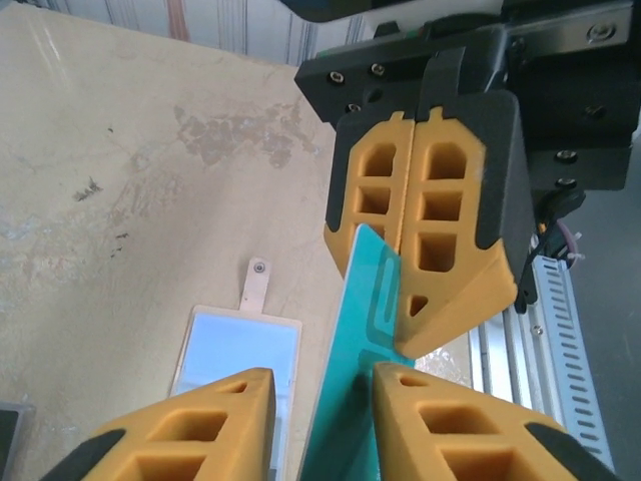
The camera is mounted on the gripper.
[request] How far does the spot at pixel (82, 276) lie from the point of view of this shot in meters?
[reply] 0.376 meters
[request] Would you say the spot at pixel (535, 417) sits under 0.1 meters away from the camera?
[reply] yes
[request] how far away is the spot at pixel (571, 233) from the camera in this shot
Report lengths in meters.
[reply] 0.495 meters
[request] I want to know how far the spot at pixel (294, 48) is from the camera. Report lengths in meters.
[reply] 0.664 meters
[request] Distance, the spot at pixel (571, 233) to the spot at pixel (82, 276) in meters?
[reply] 0.568 meters
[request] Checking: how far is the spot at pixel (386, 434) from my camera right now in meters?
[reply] 0.077 meters
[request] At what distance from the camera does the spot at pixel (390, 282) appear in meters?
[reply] 0.100 meters
